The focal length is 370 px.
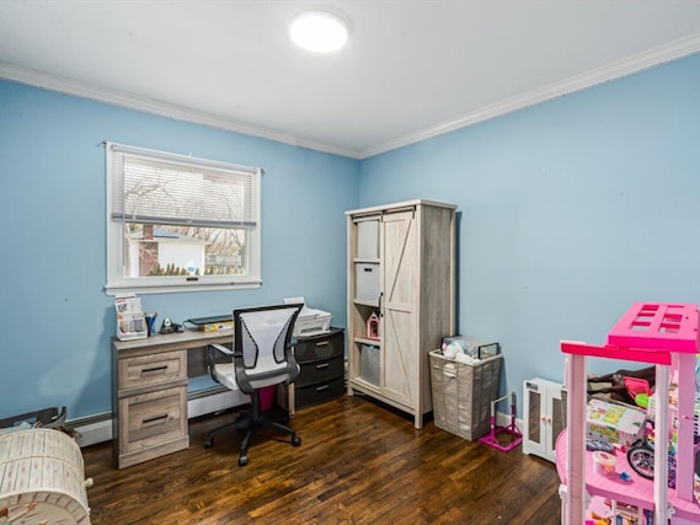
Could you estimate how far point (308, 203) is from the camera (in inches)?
155

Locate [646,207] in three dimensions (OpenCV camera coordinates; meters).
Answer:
(1.82, -0.34, 2.19)

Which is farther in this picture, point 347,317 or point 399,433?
point 347,317

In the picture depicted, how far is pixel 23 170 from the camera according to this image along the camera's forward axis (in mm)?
2548

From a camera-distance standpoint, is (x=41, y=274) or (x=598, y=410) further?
(x=41, y=274)

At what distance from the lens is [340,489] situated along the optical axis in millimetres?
2210

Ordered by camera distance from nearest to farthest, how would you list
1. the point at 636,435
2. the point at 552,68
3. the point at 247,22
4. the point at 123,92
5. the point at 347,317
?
the point at 636,435, the point at 247,22, the point at 552,68, the point at 123,92, the point at 347,317

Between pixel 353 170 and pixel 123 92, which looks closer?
pixel 123 92

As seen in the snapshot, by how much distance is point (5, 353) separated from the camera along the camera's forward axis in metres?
2.51

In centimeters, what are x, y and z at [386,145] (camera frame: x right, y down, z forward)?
(41, -127, 398)

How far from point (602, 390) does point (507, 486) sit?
0.81m

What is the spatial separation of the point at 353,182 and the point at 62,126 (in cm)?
267

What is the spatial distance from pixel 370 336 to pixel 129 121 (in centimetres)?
277

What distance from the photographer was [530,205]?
2.77m

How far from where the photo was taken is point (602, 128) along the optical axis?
7.79ft

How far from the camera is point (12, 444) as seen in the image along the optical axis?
1.81 m

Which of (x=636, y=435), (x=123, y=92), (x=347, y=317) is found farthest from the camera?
(x=347, y=317)

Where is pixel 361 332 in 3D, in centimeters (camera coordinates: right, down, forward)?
(12, 72, 375)

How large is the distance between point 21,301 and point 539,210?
3.70 metres

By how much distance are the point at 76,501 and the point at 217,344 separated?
1.28 meters

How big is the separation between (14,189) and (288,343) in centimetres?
210

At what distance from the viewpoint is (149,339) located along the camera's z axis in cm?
270

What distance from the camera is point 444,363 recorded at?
2.89 metres
